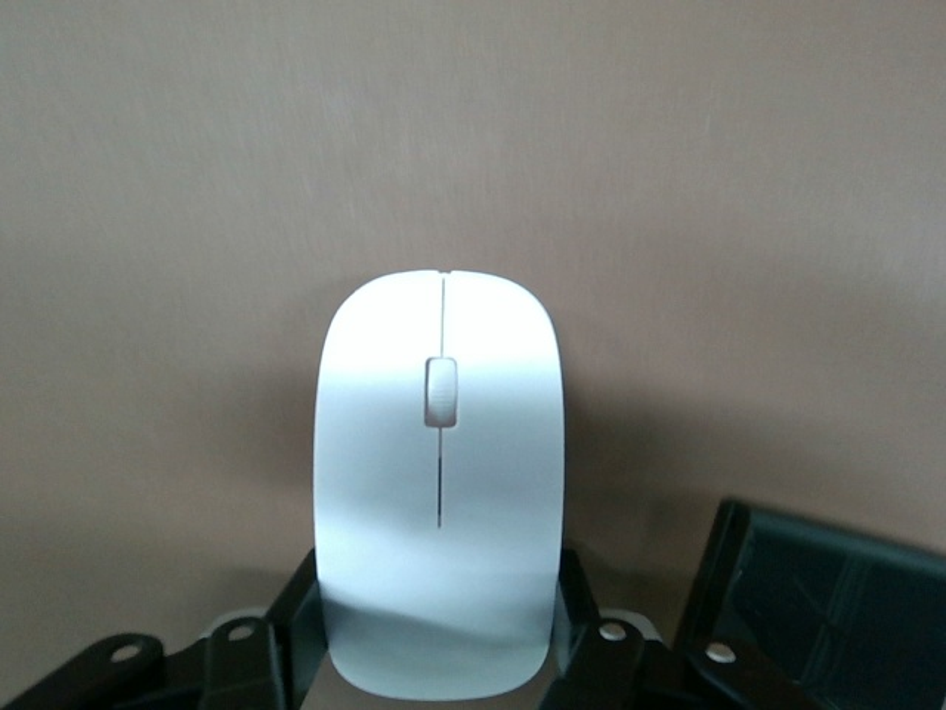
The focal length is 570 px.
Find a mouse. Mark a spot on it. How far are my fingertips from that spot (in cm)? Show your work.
Where the fingertips would meet: at (441, 578), depth ≈ 16.4 cm
Mouse: at (438, 450), depth ≈ 13.1 cm
Forward = object depth - fingertip depth = 13.1 - 16.4 = -3.3 cm
Right of the fingertips ≈ 0.1 cm
Down from the fingertips ≈ -4.2 cm
Total distance = sqrt(forward^2 + right^2 + down^2) = sqrt((-3.3)^2 + 0.1^2 + (-4.2)^2) = 5.3 cm
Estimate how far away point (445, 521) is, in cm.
13.2
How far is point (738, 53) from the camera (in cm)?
15.2
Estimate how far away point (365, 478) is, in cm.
13.1
